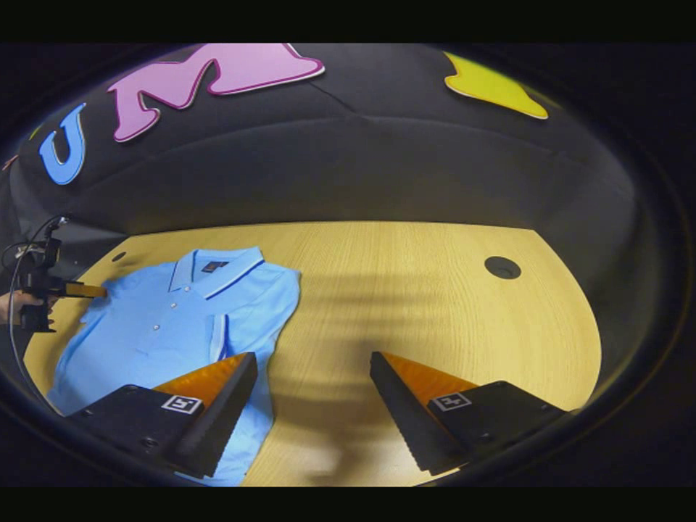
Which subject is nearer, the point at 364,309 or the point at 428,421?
the point at 428,421

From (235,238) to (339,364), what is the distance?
0.364 meters

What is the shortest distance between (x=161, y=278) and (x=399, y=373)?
0.432 meters

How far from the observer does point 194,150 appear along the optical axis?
28.1 centimetres

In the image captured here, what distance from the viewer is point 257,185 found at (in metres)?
0.367

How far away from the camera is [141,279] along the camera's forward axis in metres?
0.323

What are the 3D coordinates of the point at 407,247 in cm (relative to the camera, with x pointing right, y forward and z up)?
(9.6, 35.8, 2.4)

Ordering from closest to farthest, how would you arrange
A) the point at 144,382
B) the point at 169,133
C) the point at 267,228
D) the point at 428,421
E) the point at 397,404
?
the point at 428,421, the point at 397,404, the point at 144,382, the point at 169,133, the point at 267,228

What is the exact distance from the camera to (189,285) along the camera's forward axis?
0.982ft

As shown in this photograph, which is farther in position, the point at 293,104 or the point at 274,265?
the point at 274,265

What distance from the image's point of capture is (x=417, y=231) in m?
0.397

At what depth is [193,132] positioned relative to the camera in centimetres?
24.8

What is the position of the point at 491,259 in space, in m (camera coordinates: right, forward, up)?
(0.229, 0.316, 0.005)

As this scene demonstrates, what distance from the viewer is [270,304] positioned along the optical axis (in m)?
0.266

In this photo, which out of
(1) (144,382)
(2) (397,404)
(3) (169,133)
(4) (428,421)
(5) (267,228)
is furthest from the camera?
(5) (267,228)

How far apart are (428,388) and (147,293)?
442mm

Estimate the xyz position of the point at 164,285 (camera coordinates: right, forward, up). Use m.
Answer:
(-0.315, 0.306, -0.047)

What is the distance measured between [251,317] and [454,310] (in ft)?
0.795

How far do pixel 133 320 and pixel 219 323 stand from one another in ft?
0.639

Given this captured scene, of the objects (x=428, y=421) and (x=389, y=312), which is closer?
(x=428, y=421)

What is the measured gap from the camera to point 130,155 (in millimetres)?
250

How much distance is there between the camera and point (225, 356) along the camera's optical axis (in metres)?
0.196

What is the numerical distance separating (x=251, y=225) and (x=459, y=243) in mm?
423
